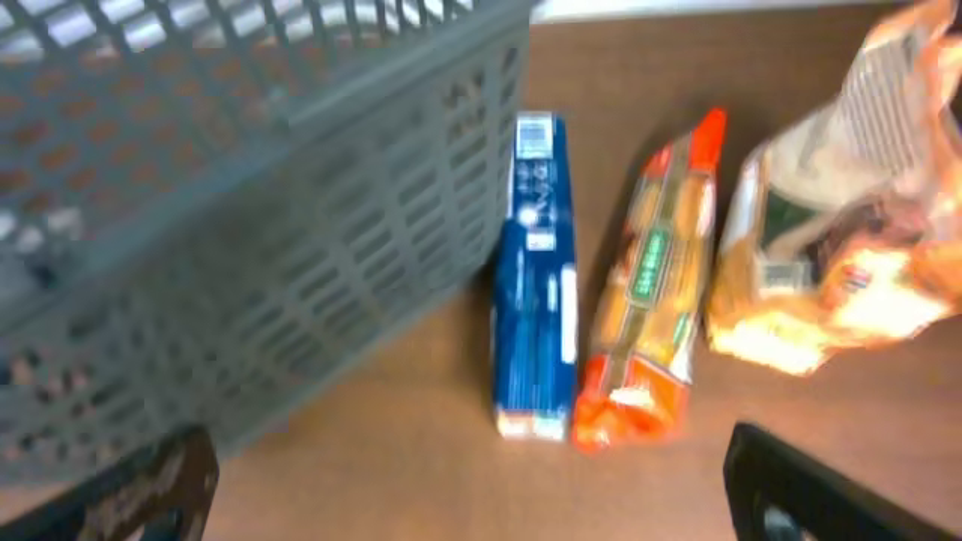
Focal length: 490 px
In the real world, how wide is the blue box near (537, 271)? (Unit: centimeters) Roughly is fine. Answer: 6 centimeters
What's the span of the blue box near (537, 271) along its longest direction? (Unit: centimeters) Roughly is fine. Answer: 28 centimeters
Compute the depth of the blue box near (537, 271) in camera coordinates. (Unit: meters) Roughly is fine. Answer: 0.37 meters
